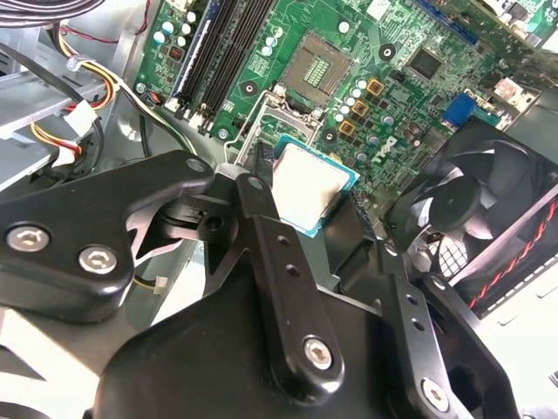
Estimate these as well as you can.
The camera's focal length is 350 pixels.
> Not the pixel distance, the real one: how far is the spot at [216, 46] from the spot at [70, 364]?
24.0 centimetres
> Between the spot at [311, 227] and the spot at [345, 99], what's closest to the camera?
the spot at [311, 227]
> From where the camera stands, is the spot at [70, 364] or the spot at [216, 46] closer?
the spot at [70, 364]
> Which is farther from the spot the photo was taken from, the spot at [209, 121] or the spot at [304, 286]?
the spot at [209, 121]
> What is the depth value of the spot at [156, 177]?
9.2 centimetres
